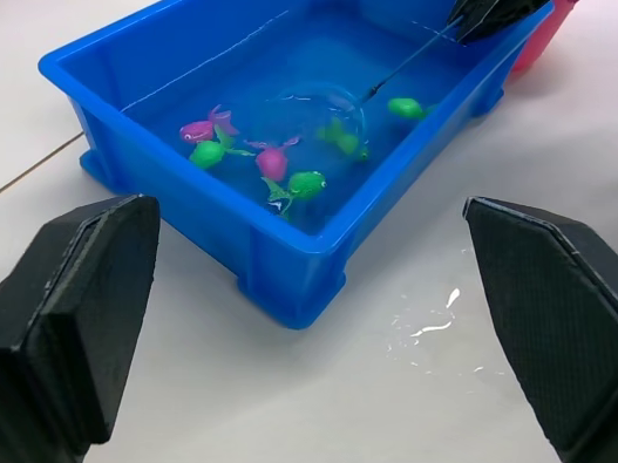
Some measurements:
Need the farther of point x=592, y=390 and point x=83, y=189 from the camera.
Point x=83, y=189.

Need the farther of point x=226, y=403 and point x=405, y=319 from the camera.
Point x=405, y=319.

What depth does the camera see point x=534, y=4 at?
27.0 cm.

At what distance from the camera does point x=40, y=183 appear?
28.3 cm.

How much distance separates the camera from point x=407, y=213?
29.6 cm.

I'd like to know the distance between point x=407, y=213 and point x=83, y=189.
20.6 cm.

